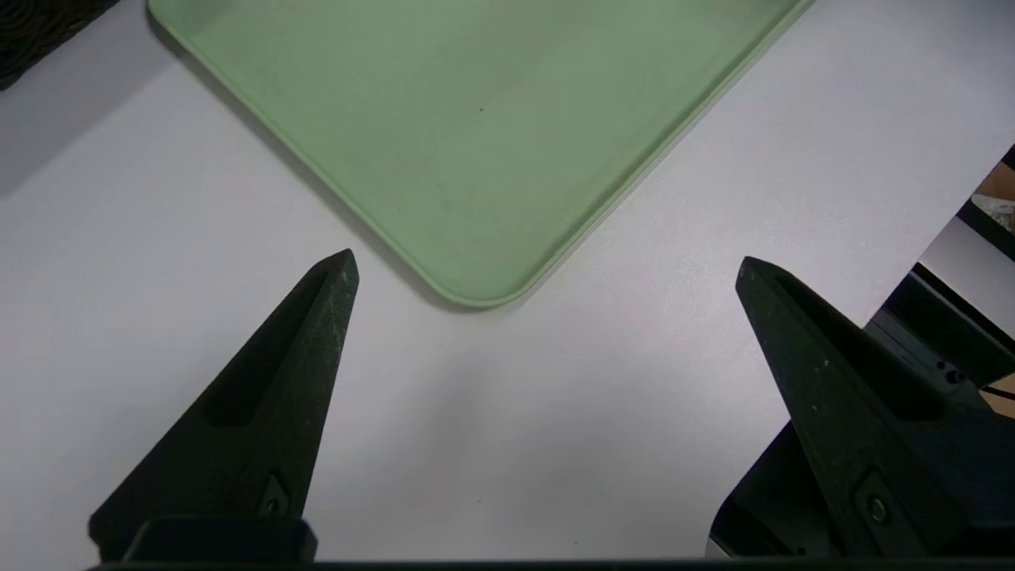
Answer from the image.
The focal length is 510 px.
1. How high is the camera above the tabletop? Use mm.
About 259 millimetres.
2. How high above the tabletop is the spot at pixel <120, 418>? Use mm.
About 0 millimetres.
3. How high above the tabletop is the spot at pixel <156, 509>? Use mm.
About 193 millimetres.
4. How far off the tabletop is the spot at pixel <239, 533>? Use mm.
About 197 millimetres.
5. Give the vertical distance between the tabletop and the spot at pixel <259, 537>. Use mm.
About 197 millimetres.
